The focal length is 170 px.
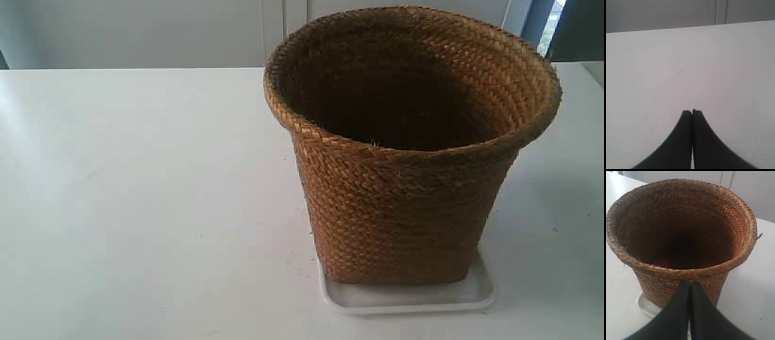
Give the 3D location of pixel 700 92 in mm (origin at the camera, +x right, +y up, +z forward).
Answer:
(22, -17, 382)

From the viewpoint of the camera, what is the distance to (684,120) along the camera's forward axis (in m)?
0.101

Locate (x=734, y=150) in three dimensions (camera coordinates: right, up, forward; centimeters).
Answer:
(6.8, -10.0, 27.3)

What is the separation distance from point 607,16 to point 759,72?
32.98 inches

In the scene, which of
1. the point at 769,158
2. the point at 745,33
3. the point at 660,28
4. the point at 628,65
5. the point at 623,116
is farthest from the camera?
the point at 660,28

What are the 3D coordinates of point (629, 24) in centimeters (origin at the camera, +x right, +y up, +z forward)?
(-33.6, 33.0, 94.9)

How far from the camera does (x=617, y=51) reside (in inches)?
21.51

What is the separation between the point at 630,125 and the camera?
315 mm

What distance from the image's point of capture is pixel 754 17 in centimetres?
104.4

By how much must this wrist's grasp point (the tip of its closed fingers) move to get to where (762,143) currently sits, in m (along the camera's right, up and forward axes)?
(0.113, -0.066, 0.160)

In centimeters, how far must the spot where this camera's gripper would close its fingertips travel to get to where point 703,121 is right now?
2.2

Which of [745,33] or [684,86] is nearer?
[684,86]

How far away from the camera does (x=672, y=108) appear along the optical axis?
13.56 inches

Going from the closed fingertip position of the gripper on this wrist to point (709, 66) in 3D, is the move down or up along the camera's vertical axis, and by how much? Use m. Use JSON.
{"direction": "up", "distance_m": 0.075}

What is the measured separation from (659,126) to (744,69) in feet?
0.854

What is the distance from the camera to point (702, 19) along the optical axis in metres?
0.999

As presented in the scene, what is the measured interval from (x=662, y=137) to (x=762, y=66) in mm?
315

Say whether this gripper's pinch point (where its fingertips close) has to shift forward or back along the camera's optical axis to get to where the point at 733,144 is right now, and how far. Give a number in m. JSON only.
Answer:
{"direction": "forward", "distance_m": 0.160}

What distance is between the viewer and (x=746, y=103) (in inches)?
13.85

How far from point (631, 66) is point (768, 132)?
36.6 cm

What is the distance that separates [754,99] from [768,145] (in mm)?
104

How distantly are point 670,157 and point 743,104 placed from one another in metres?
0.303

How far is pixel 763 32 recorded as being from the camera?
2.094 feet

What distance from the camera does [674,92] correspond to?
0.382 m

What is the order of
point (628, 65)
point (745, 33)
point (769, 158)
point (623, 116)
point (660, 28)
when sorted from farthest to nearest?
point (660, 28) > point (745, 33) > point (628, 65) > point (623, 116) > point (769, 158)

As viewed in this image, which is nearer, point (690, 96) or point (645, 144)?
point (645, 144)

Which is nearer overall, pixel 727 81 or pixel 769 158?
pixel 769 158
